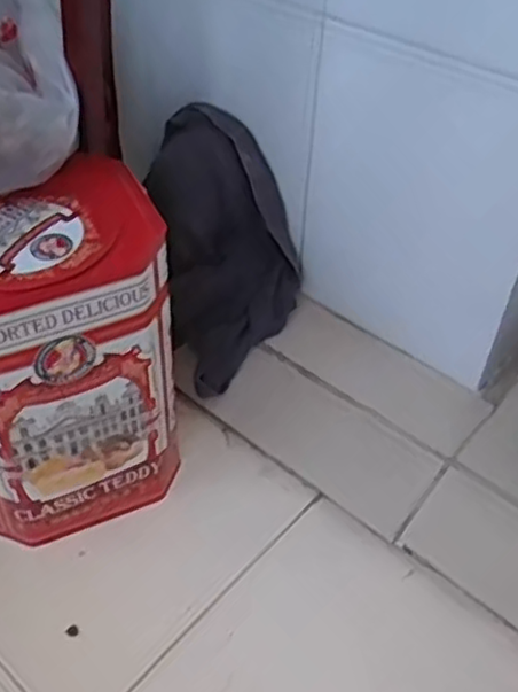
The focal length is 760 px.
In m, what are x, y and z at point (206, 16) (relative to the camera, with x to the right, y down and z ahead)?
(-0.047, -0.296, 0.675)

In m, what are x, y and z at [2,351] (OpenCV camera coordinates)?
(-0.163, 0.004, 0.471)

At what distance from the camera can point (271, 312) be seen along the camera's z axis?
2.408ft

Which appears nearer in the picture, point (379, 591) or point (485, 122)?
point (485, 122)

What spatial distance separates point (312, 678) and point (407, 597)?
10.1cm

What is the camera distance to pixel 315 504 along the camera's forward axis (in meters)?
0.68

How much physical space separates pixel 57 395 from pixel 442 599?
34.0 centimetres

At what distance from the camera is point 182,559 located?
0.64m

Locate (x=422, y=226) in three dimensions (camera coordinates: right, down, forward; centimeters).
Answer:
(14.0, -10.3, 66.7)

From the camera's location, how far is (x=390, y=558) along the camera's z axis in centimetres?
63.5

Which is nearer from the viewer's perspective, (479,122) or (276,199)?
(479,122)

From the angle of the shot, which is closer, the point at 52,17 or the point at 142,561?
the point at 52,17

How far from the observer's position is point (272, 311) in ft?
2.41

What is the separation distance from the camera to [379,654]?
1.919 feet

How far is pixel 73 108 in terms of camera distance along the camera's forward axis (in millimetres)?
510

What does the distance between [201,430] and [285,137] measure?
0.933ft

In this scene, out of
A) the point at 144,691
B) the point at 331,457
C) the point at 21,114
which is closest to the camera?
the point at 21,114

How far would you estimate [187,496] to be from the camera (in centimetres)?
68.1

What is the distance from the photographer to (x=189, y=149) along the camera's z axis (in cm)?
69.0

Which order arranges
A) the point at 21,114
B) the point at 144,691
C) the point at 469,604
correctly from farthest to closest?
the point at 469,604 > the point at 144,691 > the point at 21,114

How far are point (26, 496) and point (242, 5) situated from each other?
0.45 meters

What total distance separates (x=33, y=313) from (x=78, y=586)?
0.26 metres

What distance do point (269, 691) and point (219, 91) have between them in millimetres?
518
